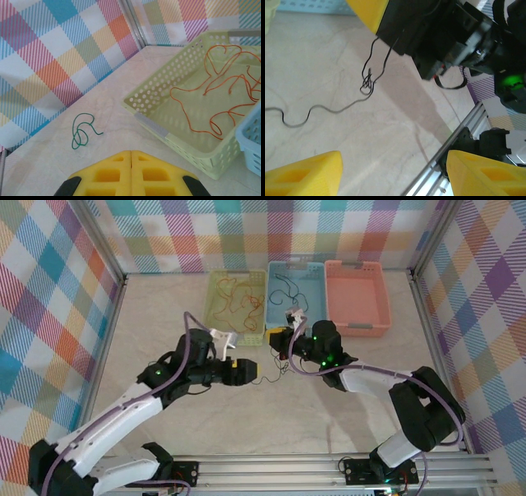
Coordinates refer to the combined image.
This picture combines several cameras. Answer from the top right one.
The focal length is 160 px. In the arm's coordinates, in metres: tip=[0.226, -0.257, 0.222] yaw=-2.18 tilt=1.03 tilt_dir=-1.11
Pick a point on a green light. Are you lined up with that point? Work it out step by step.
Green light: pixel (509, 80)
Where the gripper would land if lowered vertically: (309, 162)
Error right in the picture: about 0.154 m
Error up in the picture: about 0.090 m
Picture right, in the arm's axes = (cos(yaw), sin(yaw)) = (cos(-2.18), sin(-2.18)) = (-0.572, -0.820)
Picture up, in the arm's axes = (-sin(yaw), cos(yaw)) = (0.820, -0.572)
Move = error right * picture right + error up * picture up = 0.154 * (-0.572, -0.820) + 0.090 * (0.820, -0.572) = (-0.014, -0.178) m
Goal = tip + move = (0.226, -0.257) + (-0.014, -0.178) = (0.212, -0.435) m
Distance to move = sqrt((-0.014)^2 + (-0.178)^2) = 0.179 m
Lined up (within 0.02 m)? 0.179 >= 0.02, so no
